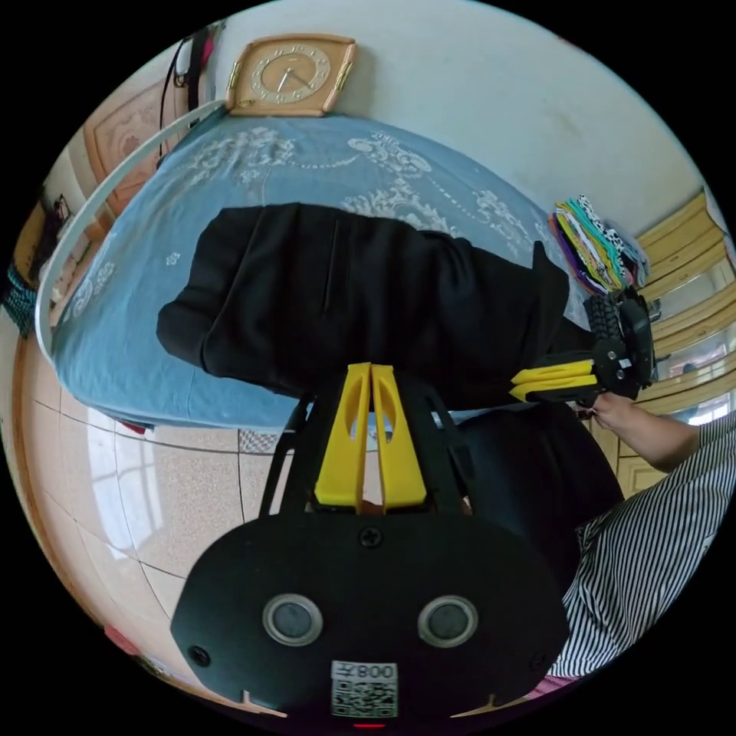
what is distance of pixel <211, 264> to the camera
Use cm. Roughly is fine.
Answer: 16 cm
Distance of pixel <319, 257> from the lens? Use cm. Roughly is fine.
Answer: 21 cm
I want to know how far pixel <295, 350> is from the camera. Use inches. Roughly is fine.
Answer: 7 in
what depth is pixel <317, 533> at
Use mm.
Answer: 47 mm
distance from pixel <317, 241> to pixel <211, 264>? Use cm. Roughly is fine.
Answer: 12 cm
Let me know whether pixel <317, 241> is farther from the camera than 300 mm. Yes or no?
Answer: no
